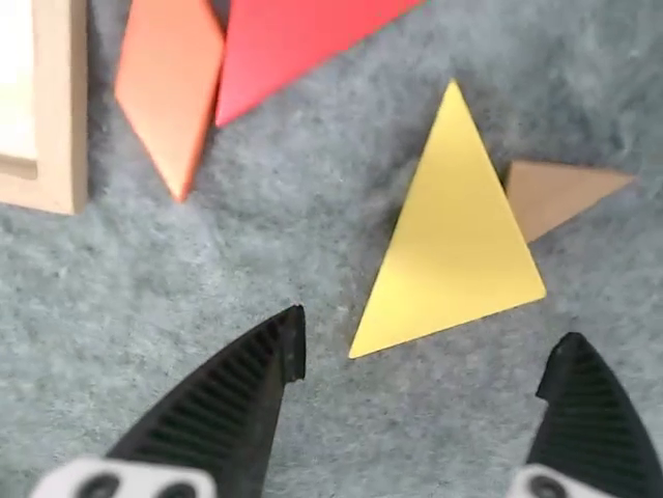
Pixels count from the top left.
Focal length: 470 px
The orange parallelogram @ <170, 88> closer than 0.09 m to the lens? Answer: no
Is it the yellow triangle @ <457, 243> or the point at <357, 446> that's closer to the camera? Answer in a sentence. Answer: In this photo, of the yellow triangle @ <457, 243> and the point at <357, 446>, the one closer to the camera is the yellow triangle @ <457, 243>.
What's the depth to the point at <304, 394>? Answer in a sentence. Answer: In this image, the depth of the point at <304, 394> is roughly 0.180 m.
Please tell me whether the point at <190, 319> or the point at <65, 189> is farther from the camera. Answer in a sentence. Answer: When the point at <190, 319> and the point at <65, 189> are compared by camera distance, the farther is the point at <190, 319>.
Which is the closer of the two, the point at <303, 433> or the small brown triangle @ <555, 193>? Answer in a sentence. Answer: In this photo, of the point at <303, 433> and the small brown triangle @ <555, 193>, the one closer to the camera is the small brown triangle @ <555, 193>.
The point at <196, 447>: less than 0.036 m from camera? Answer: no
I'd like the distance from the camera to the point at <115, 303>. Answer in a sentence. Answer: In this image, the depth of the point at <115, 303> is roughly 0.166 m.
